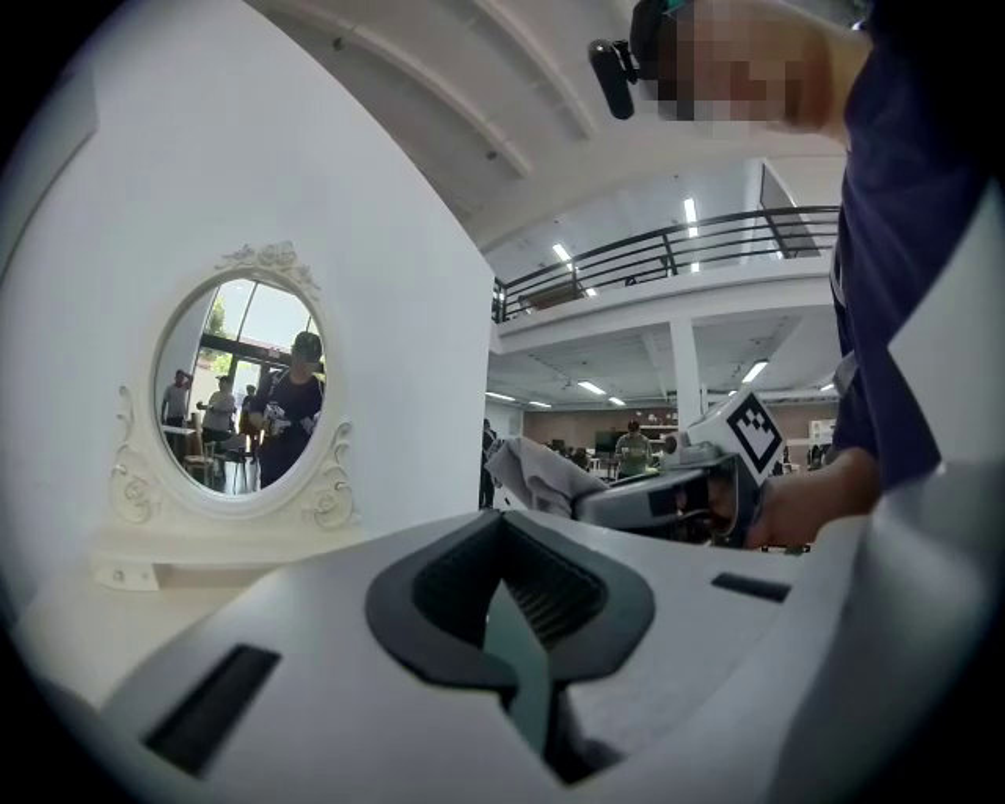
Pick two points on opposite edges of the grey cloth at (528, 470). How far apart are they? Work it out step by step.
Actual span ≈ 7.5 cm
Edge pixels: (498, 451), (574, 500)
Apparent span = sqrt((574 - 498)^2 + (500 - 451)^2) = 90 px
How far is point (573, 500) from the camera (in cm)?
18.2
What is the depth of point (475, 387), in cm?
103.5
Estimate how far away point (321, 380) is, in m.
0.539
